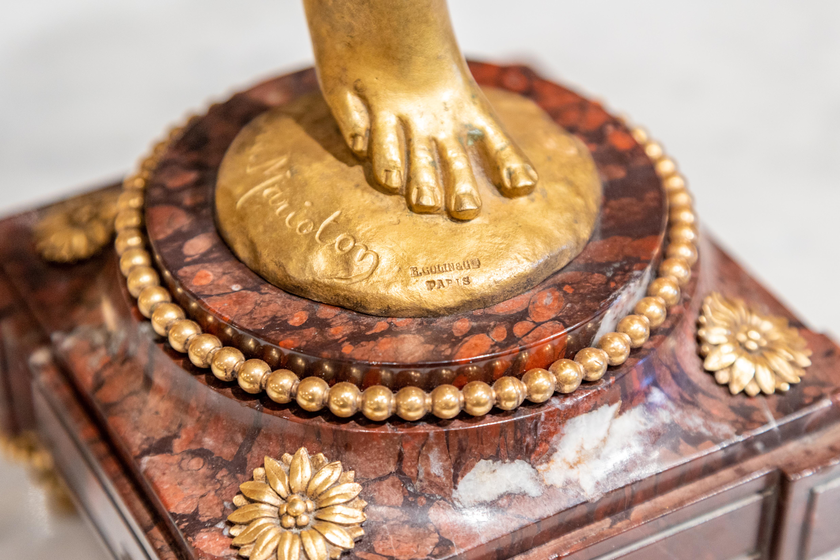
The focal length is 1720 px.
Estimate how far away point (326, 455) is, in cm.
43.5
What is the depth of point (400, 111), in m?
0.446
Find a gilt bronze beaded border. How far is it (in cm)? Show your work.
Location: (408, 396)
Edges: (152, 325), (664, 317)
Apparent span = √((664 - 152)² + (325 - 317)²) = 512 px
True span ≈ 13.1 cm
Depth = focal length · true span / apparent span = 1720 · 13.1 / 512 = 44.0 cm
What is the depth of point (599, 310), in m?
0.439
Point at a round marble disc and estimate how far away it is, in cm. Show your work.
Location: (406, 340)
Edges: (158, 260), (658, 260)
Apparent span = 658 - 158 = 500 px
True span ≈ 13.0 cm
Depth = focal length · true span / apparent span = 1720 · 13.0 / 500 = 44.7 cm
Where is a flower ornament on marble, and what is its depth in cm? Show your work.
Location: (749, 348)
Edges: (699, 317), (800, 377)
Apparent span = √((800 - 699)² + (377 - 317)²) = 117 px
True span ≈ 3.2 cm
Depth = focal length · true span / apparent span = 1720 · 3.2 / 117 = 47.0 cm
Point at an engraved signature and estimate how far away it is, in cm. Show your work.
Location: (298, 222)
Edges: (248, 163), (369, 277)
Apparent span = √((369 - 248)² + (277 - 163)²) = 166 px
True span ≈ 4.3 cm
Depth = focal length · true span / apparent span = 1720 · 4.3 / 166 = 44.6 cm
